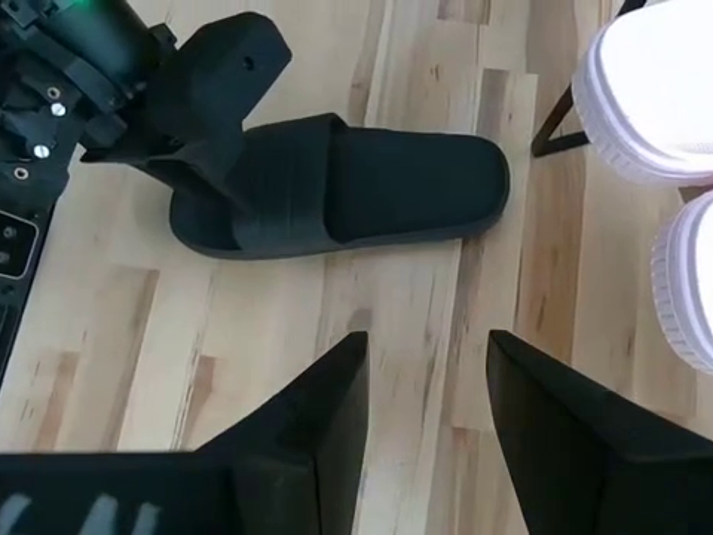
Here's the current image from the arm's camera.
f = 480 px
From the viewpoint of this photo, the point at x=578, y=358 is 332 millimeters away.
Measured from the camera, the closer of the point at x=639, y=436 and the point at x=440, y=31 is the point at x=639, y=436.
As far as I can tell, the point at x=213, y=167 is 262 millimeters from the camera.
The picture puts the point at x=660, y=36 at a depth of 184 millimeters.
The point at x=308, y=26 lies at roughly 408 millimeters from the camera.
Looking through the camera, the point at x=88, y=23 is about 192 millimeters away.
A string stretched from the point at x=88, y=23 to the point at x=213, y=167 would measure 86 millimeters.
